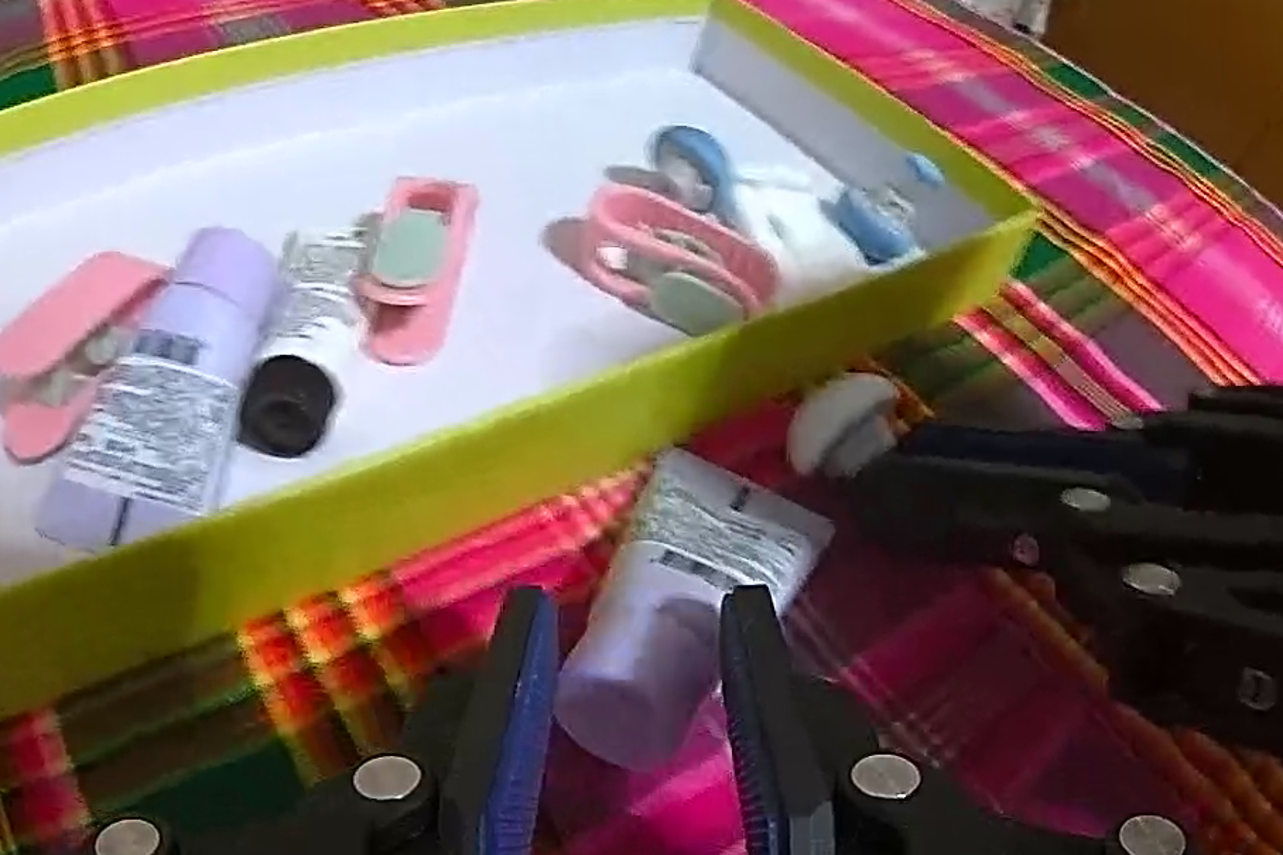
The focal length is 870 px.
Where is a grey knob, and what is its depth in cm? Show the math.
Location: (838, 421)
Opposite edges: (790, 463), (897, 389)
Apparent span = sqrt((897 - 790)^2 + (463 - 389)^2) = 130 px
Real span: about 2.8 cm
Distance = focal length * real span / apparent span = 870 * 2.8 / 130 = 18.7 cm
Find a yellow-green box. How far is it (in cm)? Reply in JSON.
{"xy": [428, 489], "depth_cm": 14.2}
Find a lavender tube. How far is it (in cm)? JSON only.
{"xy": [683, 616], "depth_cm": 13.8}
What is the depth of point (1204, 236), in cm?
32.8
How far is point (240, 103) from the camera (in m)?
0.224
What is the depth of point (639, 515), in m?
0.163
